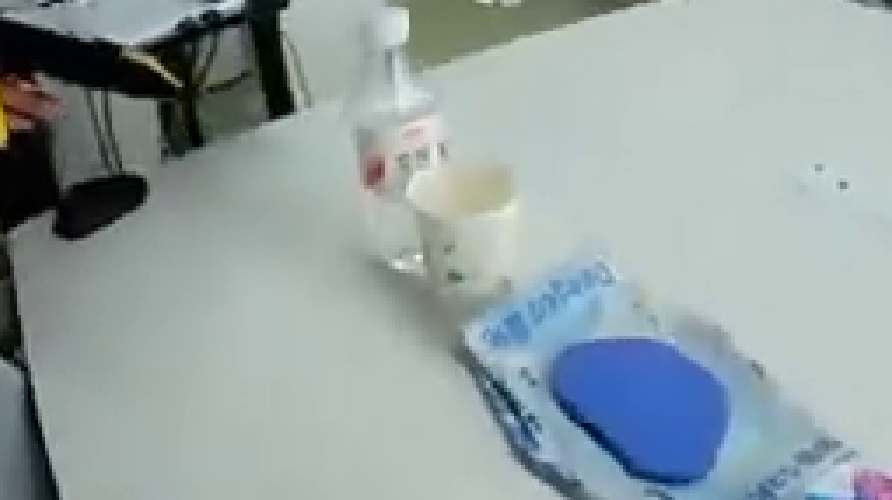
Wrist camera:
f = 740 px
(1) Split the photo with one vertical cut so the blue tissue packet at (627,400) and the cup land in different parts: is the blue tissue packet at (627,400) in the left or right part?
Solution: right
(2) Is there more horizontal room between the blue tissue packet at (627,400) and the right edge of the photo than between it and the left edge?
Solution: no
